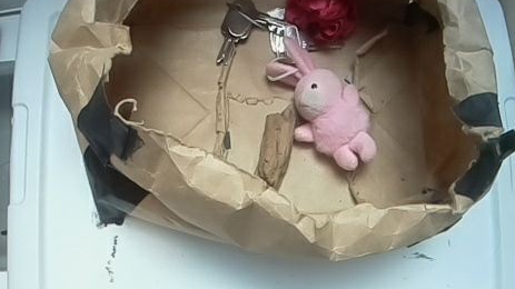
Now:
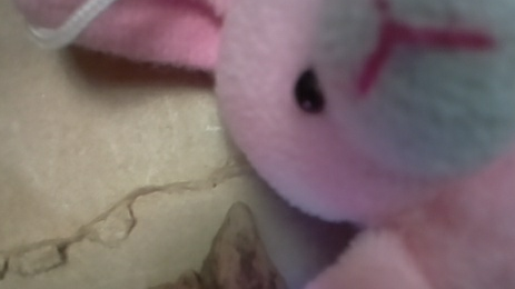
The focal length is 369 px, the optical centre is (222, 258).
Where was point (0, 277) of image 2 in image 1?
[241, 102]
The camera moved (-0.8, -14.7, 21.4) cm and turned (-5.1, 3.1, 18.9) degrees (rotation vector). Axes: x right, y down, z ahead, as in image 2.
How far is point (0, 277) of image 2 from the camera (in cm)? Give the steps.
In image 1: (241, 102)
Lens distortion: too large to triangulate
Estimated depth ~ 6.0 cm
